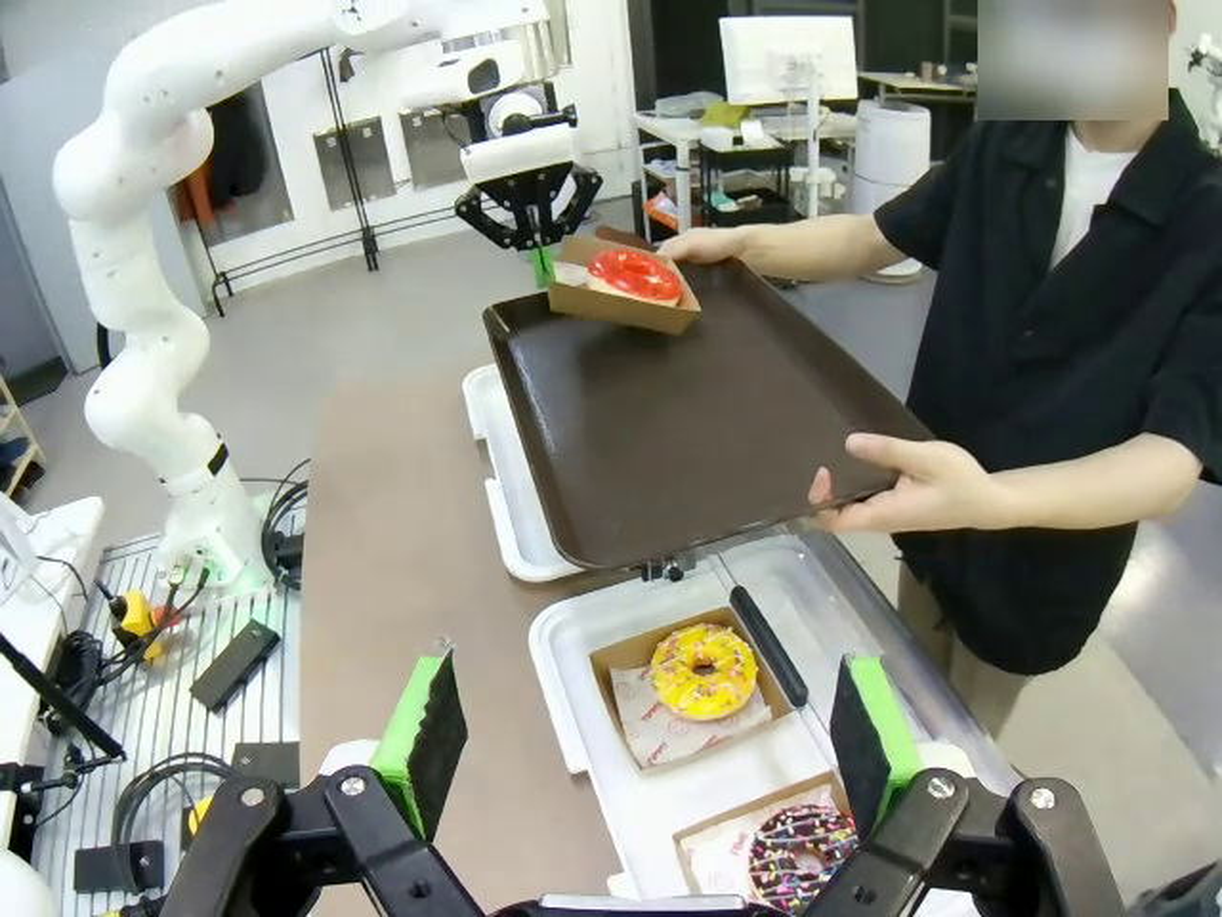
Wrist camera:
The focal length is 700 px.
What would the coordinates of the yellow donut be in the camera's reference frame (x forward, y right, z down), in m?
[0.595, 0.080, 0.171]

